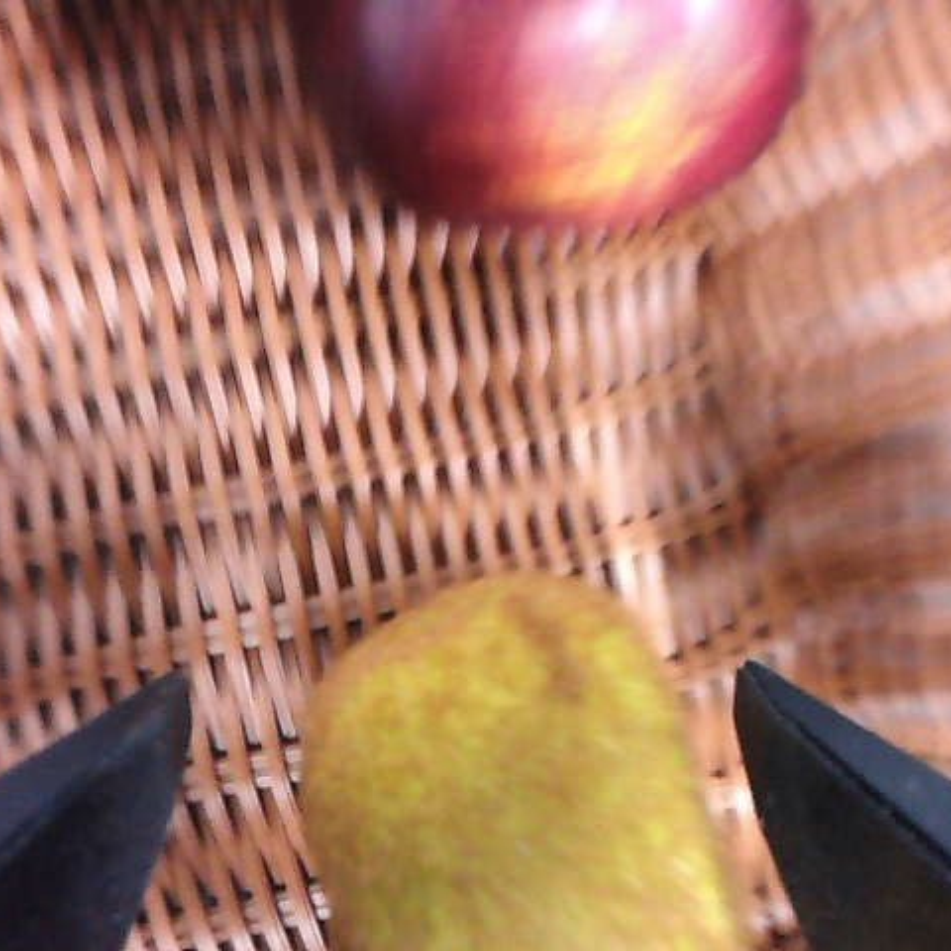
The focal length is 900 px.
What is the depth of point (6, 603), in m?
0.141
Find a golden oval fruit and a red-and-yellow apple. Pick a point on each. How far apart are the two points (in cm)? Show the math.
Golden oval fruit: at (512, 773), depth: about 9.9 cm
Red-and-yellow apple: at (551, 90), depth: about 10.2 cm
Offset across the image: about 7.6 cm
Depth offset = 10.2 - 9.9 = 0.3 cm
Straight-line distance = sqrt(offset across the image^2 + depth offset^2) = sqrt(7.6^2 + 0.3^2) = 7.6 cm
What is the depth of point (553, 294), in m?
0.151
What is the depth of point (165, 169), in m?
0.145
